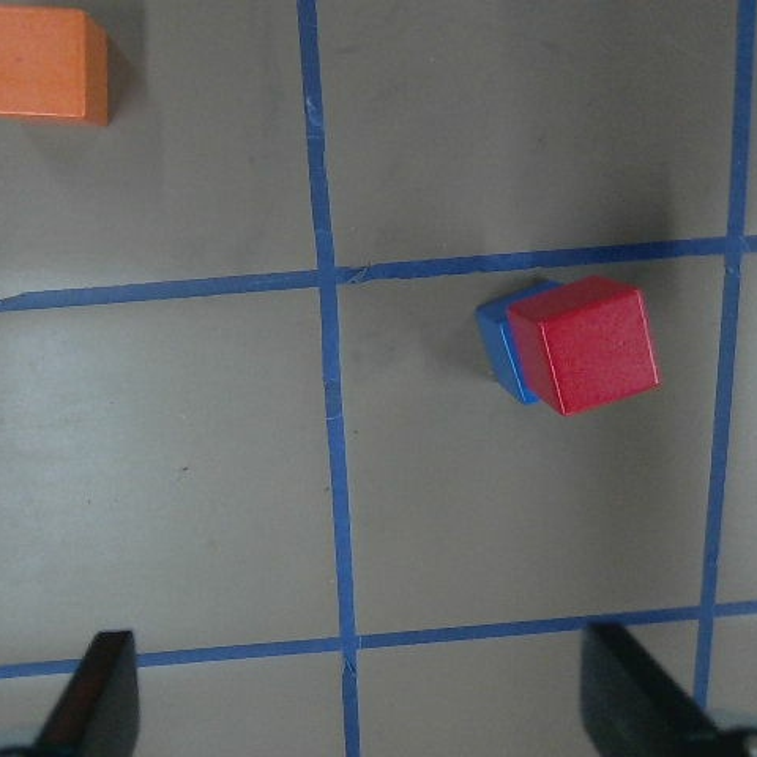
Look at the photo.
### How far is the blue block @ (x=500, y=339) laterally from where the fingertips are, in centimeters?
9.3 centimeters to the right

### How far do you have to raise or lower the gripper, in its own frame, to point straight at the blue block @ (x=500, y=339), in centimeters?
5.3 centimeters up

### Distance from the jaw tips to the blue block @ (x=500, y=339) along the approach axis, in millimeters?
~233 millimeters

